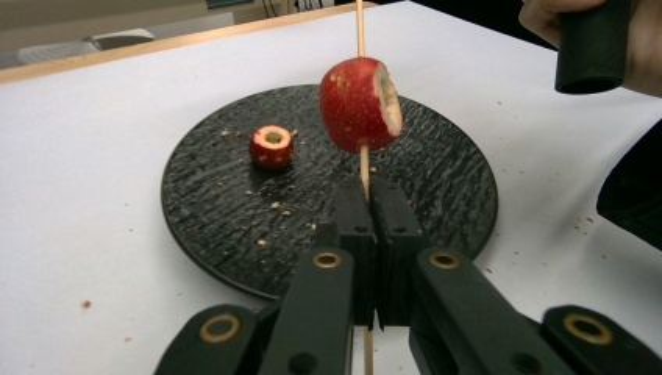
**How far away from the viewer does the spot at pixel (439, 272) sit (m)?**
around 0.067m

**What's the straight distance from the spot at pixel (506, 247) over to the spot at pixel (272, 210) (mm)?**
around 143mm

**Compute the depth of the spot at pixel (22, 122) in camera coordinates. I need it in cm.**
around 28.1cm

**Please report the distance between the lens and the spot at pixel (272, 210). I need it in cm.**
around 20.4cm

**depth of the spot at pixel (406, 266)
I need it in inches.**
around 3.0in

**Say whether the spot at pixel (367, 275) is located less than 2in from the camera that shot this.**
no

